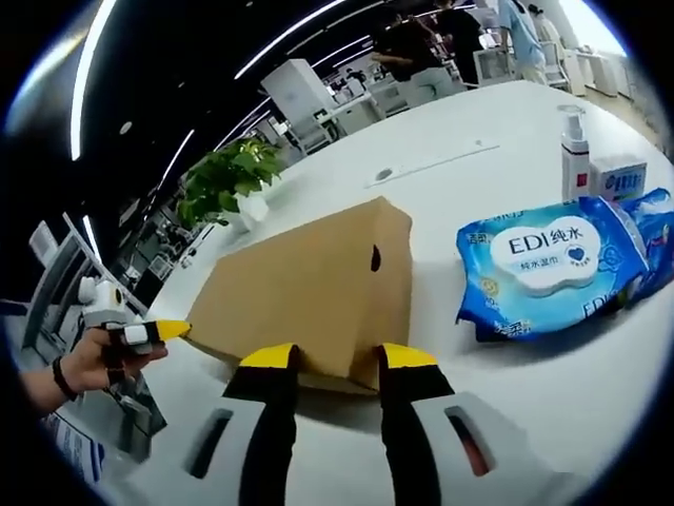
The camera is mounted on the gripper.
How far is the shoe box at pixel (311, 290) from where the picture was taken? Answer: 14.6 cm
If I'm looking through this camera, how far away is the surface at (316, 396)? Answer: 18.2 cm
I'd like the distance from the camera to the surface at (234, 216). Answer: 63.4 cm
